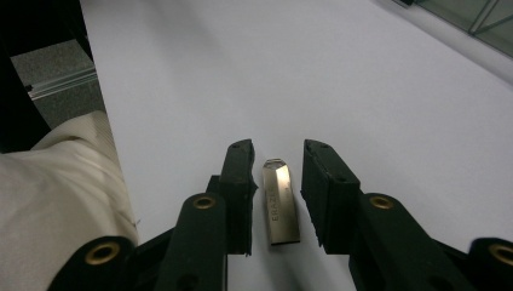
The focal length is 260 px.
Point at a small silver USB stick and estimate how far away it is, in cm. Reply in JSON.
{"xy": [280, 203], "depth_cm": 11.3}
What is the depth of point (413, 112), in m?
0.142
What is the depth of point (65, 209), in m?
0.164
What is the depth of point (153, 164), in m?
0.133
